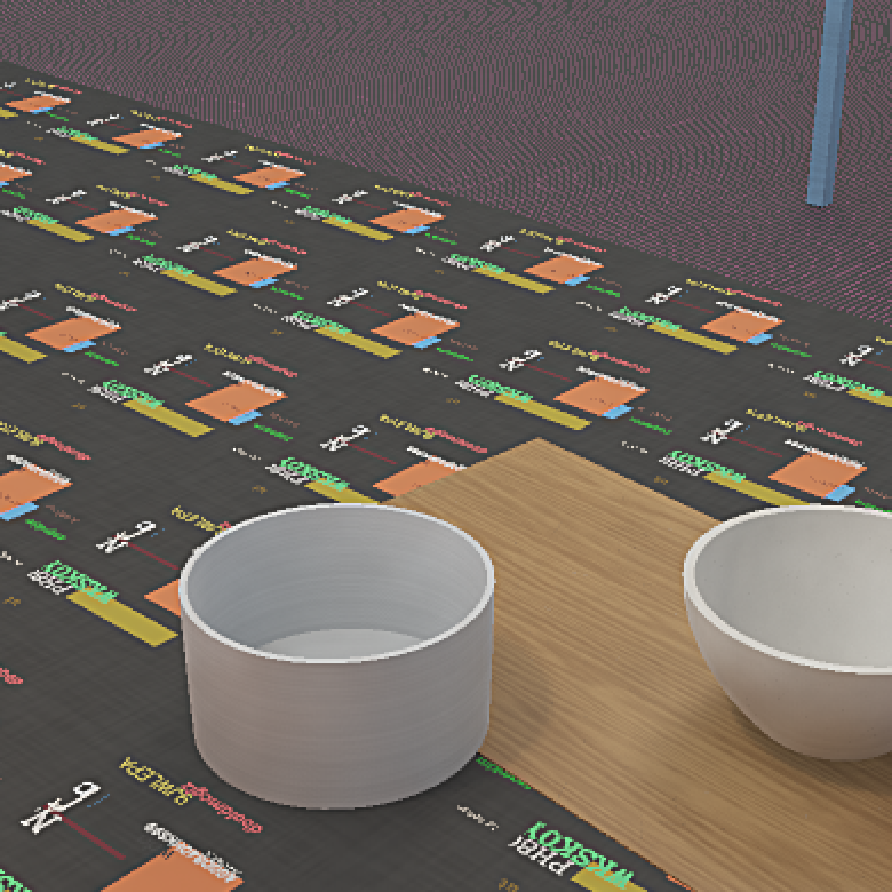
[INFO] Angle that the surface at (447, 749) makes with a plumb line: 2°
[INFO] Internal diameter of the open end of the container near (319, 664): 13.1 cm
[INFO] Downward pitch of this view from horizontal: 26°
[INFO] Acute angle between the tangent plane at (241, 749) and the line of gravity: 2°
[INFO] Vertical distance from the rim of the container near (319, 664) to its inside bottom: 6.7 cm
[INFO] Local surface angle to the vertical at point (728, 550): 10°
